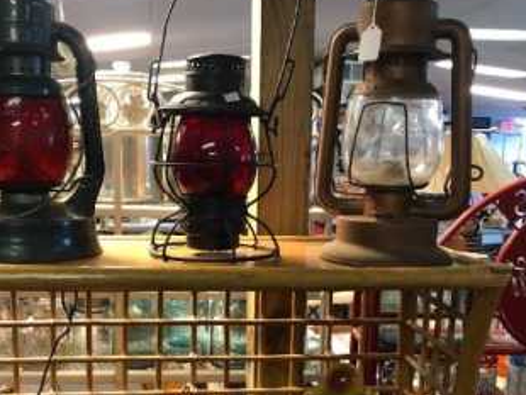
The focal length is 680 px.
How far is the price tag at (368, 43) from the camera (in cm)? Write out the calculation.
Edge pixels: (372, 23), (367, 62)
Actual size ~ 3.9 cm
Size in pixels = sqrt((372 - 367)**2 + (62 - 23)**2) = 39 px
Depth = focal length * actual size / size in pixels = 680 * 3.9 / 39 = 68.0 cm
